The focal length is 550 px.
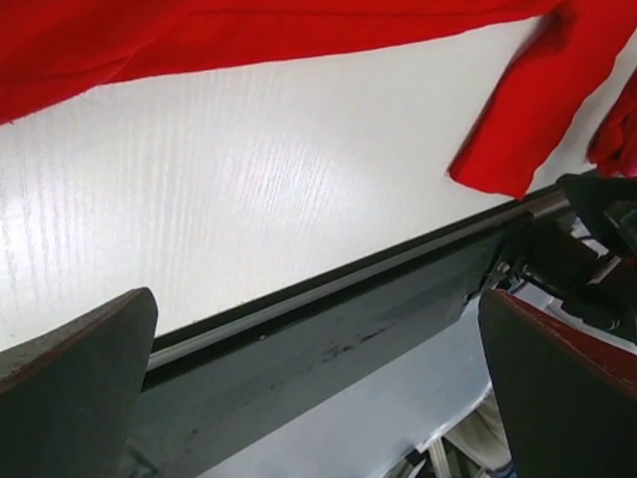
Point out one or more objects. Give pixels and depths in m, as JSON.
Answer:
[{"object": "red hem", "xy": [275, 37], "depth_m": 0.204}]

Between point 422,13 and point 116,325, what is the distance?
0.205 metres

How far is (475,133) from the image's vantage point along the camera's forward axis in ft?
1.224

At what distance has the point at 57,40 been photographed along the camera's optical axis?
0.453 ft

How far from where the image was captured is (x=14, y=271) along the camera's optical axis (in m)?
0.196

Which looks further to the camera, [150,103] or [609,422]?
[150,103]

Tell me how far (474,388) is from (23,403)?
0.970m

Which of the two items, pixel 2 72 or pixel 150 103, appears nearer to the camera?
pixel 2 72

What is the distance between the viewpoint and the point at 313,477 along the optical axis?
61.3 cm

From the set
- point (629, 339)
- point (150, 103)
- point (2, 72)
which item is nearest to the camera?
point (2, 72)

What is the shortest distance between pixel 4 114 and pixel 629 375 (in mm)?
148

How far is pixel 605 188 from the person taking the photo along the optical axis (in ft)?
1.571

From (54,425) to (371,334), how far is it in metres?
0.382

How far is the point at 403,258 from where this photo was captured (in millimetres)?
426

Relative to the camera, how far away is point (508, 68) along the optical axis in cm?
35.0

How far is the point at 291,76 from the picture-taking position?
0.229 metres

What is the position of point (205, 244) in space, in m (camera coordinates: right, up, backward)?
(-0.052, -0.003, -0.257)

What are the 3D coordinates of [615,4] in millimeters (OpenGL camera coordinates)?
(209, 164, -383)
